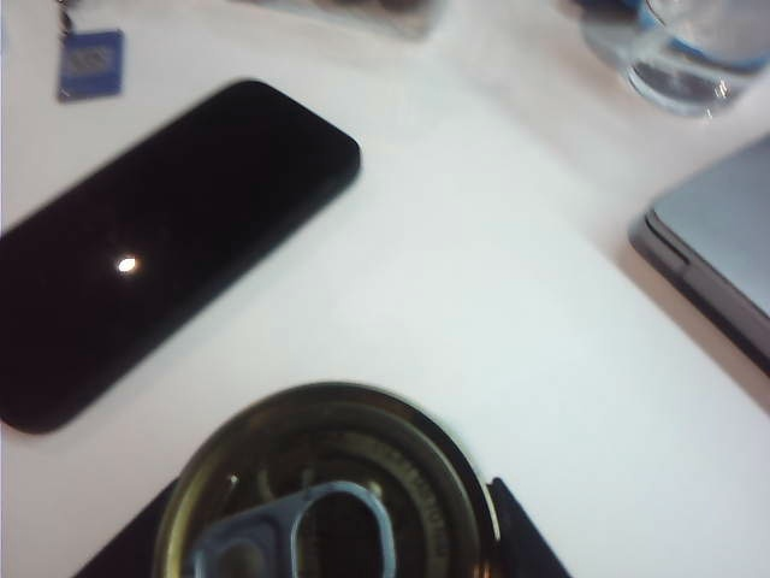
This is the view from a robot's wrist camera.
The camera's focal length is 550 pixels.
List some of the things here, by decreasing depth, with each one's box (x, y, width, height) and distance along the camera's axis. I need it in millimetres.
- blue keychain tag: [58, 30, 66, 72]; 278 mm
- clear water bottle: [628, 0, 142, 116]; 243 mm
- black smartphone: [0, 81, 360, 351]; 202 mm
- gray laptop: [630, 136, 140, 236]; 197 mm

